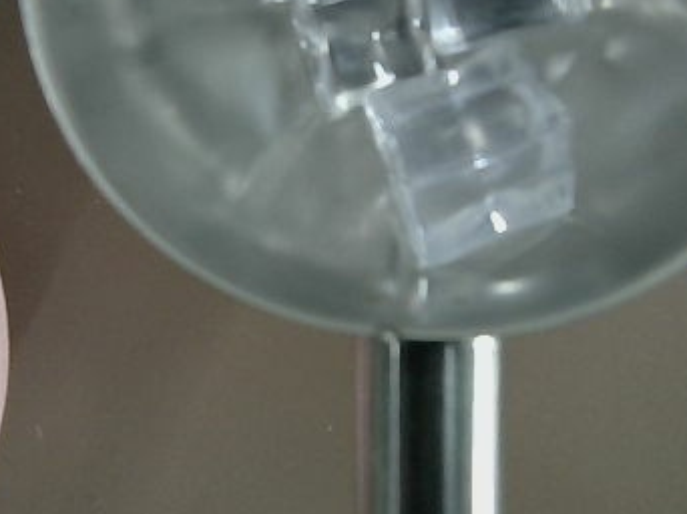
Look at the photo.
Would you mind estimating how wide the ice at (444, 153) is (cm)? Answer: About 3.1 centimeters.
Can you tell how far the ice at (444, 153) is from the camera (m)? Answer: Its depth is about 0.147 meters.
